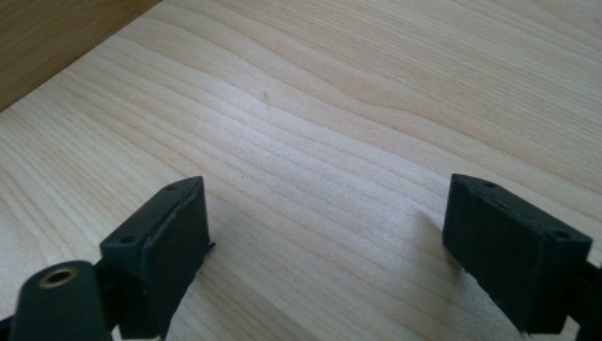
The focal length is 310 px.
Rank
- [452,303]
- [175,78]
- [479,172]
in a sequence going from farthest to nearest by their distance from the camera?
[175,78] > [479,172] > [452,303]

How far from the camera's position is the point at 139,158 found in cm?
11.6

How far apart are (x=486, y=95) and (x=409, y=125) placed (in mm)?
39

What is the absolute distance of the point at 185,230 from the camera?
2.90 inches

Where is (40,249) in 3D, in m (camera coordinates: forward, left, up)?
(0.099, 0.084, -0.025)

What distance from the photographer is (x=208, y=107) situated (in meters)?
0.13

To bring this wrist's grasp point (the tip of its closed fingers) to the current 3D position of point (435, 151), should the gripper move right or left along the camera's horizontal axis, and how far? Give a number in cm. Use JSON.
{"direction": "right", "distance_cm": 4.3}

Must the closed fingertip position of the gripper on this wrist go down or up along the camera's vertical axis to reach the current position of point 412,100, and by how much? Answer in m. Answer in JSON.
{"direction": "up", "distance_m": 0.038}

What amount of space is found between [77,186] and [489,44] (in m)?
0.19

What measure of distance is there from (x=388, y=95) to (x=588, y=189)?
0.259ft

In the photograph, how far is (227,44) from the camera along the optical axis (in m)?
0.15

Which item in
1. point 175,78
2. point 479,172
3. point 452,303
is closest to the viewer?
point 452,303

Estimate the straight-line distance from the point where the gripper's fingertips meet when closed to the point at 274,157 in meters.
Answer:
0.02

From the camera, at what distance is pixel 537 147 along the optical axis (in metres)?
0.12

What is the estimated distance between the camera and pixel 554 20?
0.507 ft

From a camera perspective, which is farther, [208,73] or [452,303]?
[208,73]

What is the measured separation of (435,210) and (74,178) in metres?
0.13

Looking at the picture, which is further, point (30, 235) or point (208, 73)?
point (208, 73)

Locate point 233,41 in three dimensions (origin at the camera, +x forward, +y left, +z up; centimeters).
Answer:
(14.8, 3.2, 6.2)

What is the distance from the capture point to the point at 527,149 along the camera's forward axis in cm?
11.8

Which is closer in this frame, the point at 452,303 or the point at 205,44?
the point at 452,303

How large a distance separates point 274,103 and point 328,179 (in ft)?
0.14

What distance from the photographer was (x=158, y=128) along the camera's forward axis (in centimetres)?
12.3

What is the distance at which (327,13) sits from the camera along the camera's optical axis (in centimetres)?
15.8

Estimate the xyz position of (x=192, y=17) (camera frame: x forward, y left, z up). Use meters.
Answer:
(0.156, 0.055, 0.078)

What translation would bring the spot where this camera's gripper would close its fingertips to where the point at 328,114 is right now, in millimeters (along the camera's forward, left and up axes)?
(14, -3, 32)

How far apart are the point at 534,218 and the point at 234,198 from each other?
0.09 m
